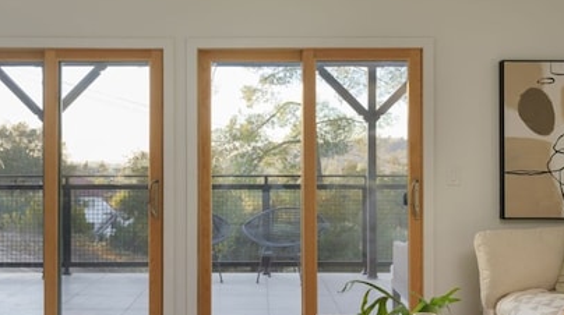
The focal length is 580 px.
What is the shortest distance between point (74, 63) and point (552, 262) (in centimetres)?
312

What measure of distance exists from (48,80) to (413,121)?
231cm

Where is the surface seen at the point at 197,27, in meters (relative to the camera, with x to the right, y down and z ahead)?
(-0.52, -0.81, 3.71)

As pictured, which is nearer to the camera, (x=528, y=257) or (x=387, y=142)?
(x=528, y=257)

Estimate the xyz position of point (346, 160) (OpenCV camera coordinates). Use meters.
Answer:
(0.42, 0.02, 3.70)

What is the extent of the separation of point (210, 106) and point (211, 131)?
0.52ft

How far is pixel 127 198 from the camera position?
3.77 metres

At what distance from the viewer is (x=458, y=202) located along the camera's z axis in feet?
11.8

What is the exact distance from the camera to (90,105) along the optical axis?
150 inches

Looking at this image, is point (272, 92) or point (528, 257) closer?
point (528, 257)

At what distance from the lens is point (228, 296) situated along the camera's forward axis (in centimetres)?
373

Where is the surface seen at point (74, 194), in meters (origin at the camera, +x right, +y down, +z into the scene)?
(-1.31, 0.24, 3.79)

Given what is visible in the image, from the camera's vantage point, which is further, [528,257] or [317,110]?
[317,110]

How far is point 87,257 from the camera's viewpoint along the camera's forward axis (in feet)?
12.4

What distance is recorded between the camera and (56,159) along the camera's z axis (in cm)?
375

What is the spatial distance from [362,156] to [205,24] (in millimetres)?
1282

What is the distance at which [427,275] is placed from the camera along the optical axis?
11.7 feet

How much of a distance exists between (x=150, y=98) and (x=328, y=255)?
1.51 meters

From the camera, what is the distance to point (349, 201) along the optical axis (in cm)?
368

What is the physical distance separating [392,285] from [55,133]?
7.66 ft

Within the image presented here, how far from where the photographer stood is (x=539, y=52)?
3579mm
